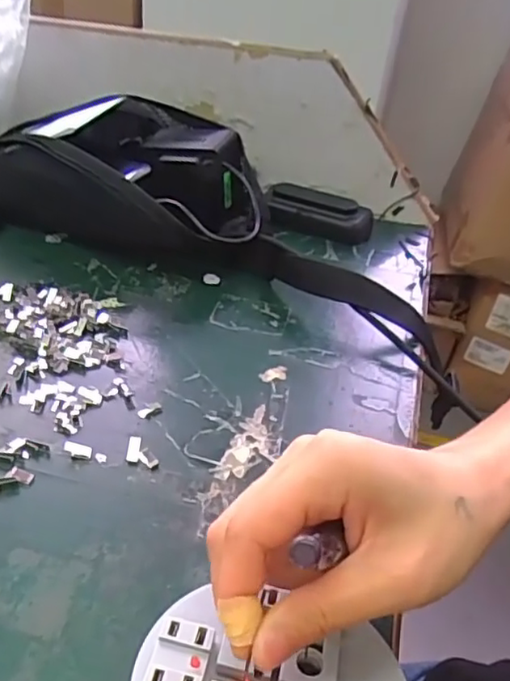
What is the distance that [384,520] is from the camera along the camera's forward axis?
209 millimetres

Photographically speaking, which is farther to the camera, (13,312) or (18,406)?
(13,312)

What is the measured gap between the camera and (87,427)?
34.8 cm

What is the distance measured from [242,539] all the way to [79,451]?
15.6cm

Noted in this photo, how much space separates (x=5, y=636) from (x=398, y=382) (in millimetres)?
280

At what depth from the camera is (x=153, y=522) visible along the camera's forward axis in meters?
0.30

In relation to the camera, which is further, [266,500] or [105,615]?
[105,615]

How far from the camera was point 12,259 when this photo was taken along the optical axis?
520mm

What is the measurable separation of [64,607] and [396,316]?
299 mm

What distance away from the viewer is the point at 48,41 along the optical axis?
0.62m

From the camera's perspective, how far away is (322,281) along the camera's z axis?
1.504 feet

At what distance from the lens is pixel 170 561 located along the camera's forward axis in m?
0.28

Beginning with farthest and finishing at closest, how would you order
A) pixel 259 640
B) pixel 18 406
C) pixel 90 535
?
pixel 18 406
pixel 90 535
pixel 259 640

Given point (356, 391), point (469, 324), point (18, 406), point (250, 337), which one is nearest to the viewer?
point (18, 406)

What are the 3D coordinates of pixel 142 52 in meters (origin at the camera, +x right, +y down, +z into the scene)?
(-0.108, -0.270, 0.615)

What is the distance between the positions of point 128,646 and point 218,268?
33.3cm

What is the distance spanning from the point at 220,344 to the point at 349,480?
0.24 m

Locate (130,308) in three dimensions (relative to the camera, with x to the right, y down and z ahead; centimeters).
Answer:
(-9.3, -2.2, 46.1)

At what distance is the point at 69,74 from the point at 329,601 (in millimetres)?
603

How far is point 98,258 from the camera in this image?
1.689 feet

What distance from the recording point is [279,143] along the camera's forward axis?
2.029 ft

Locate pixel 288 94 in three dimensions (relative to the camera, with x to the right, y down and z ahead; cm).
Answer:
(2.9, -22.2, 59.7)

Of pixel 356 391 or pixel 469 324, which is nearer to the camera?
pixel 356 391
